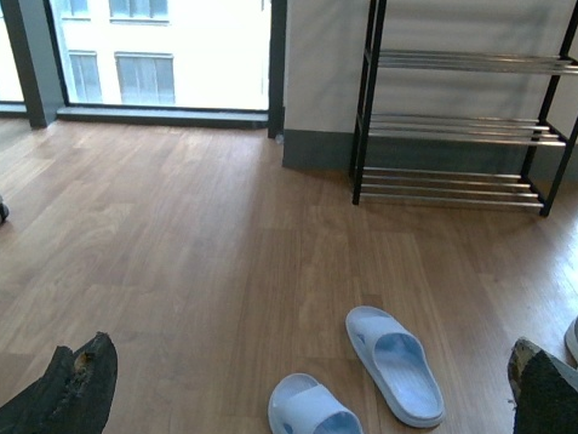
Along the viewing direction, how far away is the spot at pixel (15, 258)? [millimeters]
1005 millimeters

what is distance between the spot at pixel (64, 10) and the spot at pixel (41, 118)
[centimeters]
42.6 centimeters

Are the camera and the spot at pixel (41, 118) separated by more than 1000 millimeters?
yes

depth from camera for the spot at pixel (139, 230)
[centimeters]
111.6 centimeters

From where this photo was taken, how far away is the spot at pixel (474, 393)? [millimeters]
731 millimeters

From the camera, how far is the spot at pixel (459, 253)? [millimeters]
1040 millimeters

